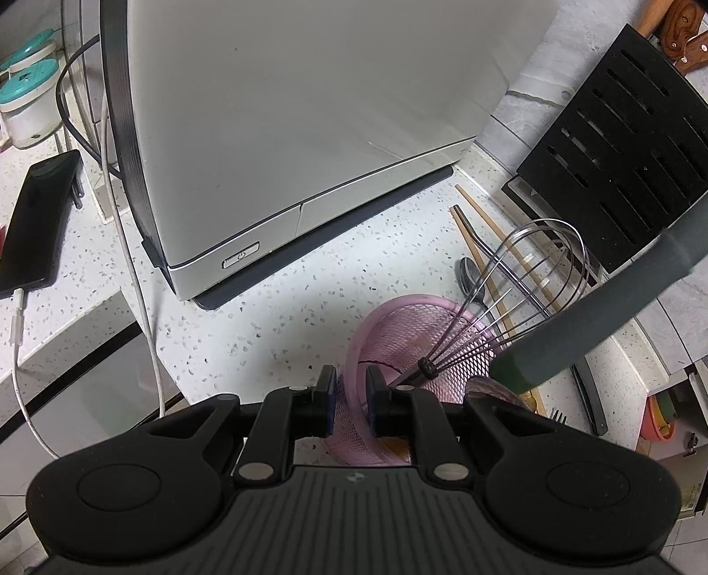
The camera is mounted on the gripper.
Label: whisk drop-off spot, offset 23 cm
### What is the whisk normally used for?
Beating or mixing ingredients

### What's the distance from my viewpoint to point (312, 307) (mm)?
254 mm

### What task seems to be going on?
A gripper seems to be handling kitchen utensils at a pink mesh basket on a counter.

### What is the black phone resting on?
The black phone is on the speckled white countertop.

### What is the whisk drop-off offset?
The whisk drop-off offset is 23 cm.

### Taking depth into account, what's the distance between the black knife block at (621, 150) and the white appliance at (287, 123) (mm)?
310 mm

